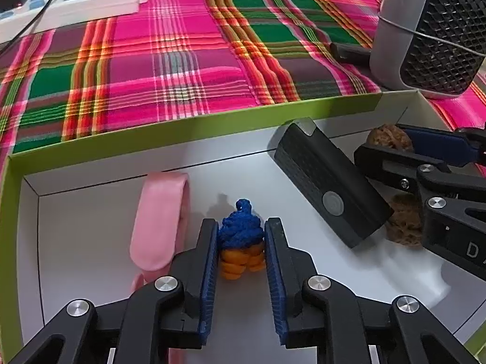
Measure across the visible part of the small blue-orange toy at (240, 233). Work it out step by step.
Real span ≈ 3.1 cm
Edges: (239, 199), (242, 274)
Span in pixels = √((242 - 239)² + (274 - 199)²) = 75 px
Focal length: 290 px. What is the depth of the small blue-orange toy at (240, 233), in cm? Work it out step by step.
Distance from the camera = focal length × real span / span in pixels = 290 × 3.1 / 75 = 12.0 cm
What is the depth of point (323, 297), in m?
0.072
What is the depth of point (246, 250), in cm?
11.1
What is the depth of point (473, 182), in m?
0.085
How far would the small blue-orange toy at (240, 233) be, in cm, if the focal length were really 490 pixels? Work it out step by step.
Distance from the camera = focal length × real span / span in pixels = 490 × 3.1 / 75 = 20.3 cm
